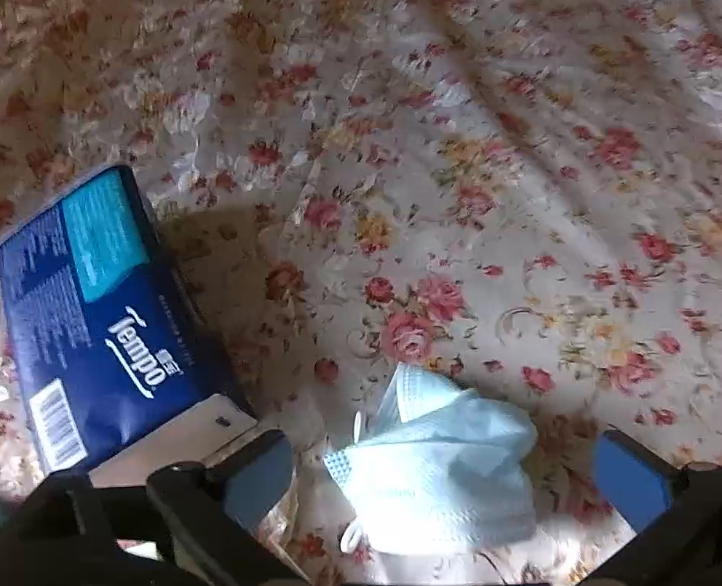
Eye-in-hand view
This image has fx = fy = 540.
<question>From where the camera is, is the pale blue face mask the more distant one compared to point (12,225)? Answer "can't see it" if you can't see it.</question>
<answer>Nope</answer>
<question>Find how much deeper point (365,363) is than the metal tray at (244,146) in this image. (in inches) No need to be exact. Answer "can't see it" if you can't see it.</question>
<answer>can't see it</answer>
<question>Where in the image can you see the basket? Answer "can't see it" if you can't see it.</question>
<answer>can't see it</answer>
